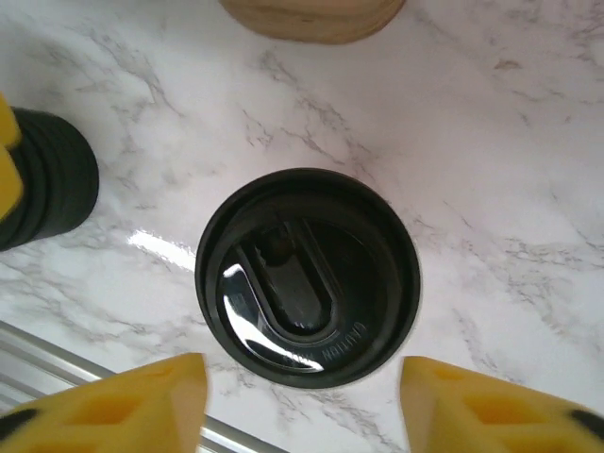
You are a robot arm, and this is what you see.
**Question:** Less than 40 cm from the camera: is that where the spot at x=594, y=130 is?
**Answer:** yes

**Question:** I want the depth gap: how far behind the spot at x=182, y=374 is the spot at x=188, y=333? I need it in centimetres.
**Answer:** 20.2 cm

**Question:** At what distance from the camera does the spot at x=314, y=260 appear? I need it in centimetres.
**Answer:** 12.9 cm

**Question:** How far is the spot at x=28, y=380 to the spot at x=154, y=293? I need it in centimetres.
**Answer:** 14.5 cm

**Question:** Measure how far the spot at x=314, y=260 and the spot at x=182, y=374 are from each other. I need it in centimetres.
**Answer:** 6.2 cm

